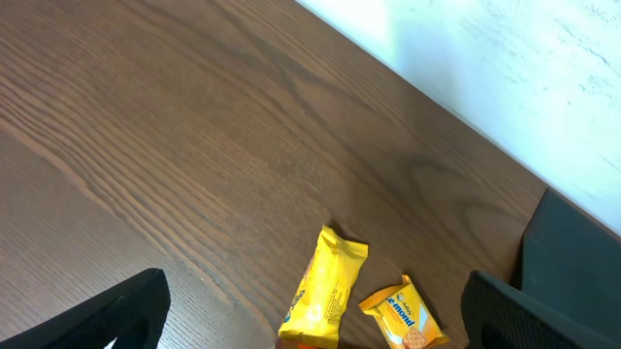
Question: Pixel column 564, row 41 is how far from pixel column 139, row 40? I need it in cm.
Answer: I'd say 46.0cm.

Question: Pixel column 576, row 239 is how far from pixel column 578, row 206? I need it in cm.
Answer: I'd say 5.1cm.

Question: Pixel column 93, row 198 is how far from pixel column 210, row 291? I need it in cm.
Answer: I'd say 16.0cm.

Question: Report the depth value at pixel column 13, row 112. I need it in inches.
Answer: Estimated at 13.6in.

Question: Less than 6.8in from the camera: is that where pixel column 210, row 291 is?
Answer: nope

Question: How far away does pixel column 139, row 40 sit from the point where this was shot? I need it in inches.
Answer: It's 15.2in away.

